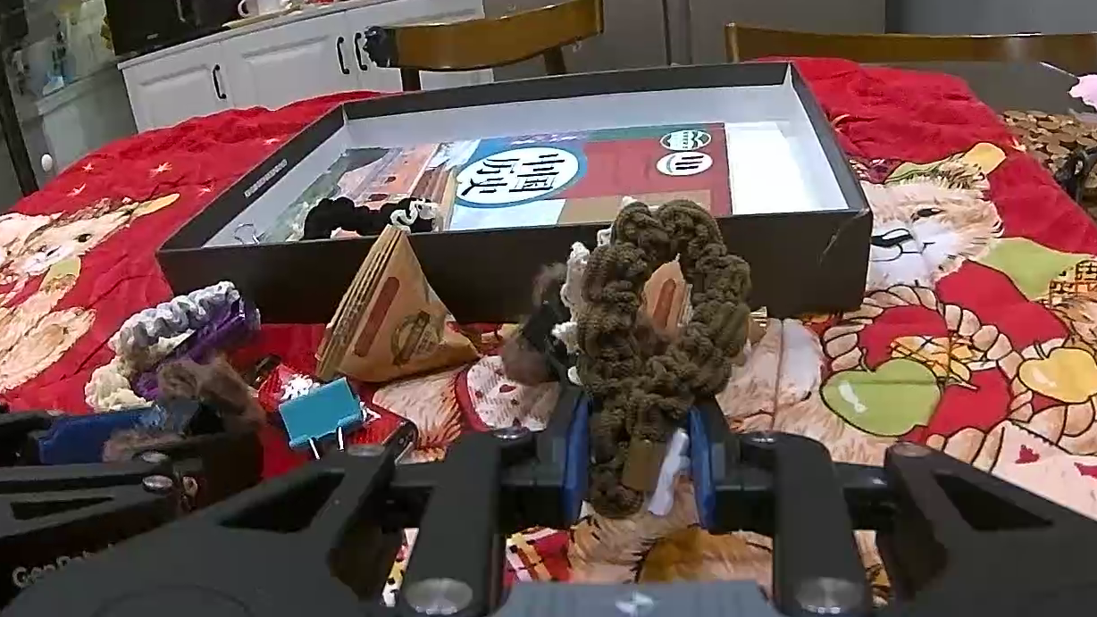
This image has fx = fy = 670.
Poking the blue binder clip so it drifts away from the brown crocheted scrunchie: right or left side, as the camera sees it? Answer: right
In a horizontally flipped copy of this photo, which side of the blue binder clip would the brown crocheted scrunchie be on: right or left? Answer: left
